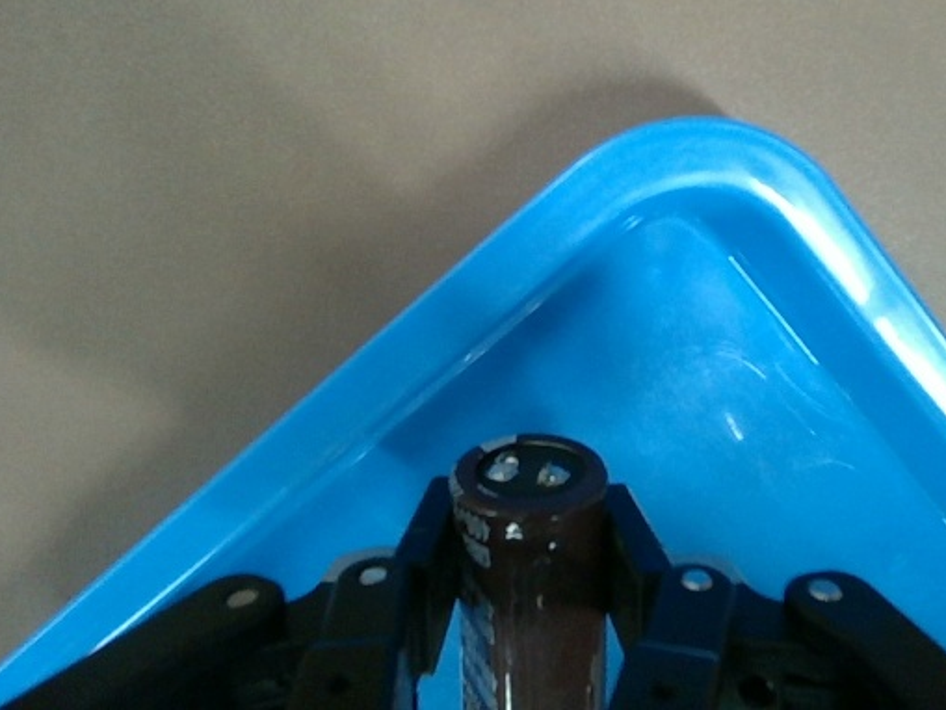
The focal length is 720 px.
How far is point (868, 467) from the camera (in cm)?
19.1
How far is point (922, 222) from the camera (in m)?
0.177
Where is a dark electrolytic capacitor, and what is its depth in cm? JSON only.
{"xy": [528, 491], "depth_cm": 13.0}
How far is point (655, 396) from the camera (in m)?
0.183
